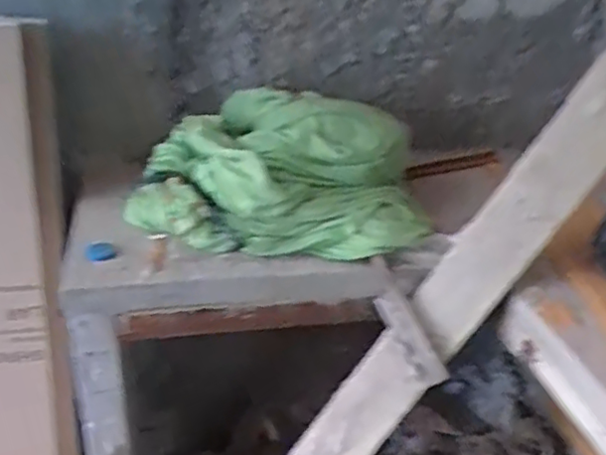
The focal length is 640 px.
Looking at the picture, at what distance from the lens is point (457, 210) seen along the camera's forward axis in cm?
169.5

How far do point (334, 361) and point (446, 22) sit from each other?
847 mm

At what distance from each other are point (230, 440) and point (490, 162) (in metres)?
0.97

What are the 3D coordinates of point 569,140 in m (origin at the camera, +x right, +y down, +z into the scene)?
(0.475, -0.155, 1.132)

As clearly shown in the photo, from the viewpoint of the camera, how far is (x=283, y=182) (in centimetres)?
120.5

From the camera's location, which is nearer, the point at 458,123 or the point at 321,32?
the point at 321,32

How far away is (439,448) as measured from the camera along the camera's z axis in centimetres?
192.0

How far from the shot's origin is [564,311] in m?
1.10

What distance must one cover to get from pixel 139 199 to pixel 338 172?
410 mm

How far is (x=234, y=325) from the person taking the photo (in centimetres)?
122.7

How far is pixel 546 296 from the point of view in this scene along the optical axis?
1.13m

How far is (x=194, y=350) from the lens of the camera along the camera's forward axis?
125.1 cm

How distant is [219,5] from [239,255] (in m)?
0.49

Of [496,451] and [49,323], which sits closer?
[49,323]

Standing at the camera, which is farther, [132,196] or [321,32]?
[321,32]

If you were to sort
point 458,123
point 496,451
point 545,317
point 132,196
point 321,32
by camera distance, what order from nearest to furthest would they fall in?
point 545,317, point 132,196, point 321,32, point 458,123, point 496,451

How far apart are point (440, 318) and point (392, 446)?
0.86m

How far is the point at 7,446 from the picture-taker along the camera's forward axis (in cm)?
145.6

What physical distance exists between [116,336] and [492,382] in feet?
4.12

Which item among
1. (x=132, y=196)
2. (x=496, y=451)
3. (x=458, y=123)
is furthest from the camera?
(x=496, y=451)

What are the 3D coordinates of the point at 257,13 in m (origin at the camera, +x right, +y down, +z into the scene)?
(-0.095, -0.452, 1.340)

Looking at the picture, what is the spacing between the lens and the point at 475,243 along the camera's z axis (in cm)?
119.2

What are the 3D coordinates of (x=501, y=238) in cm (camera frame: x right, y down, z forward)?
(36.6, 2.1, 117.3)
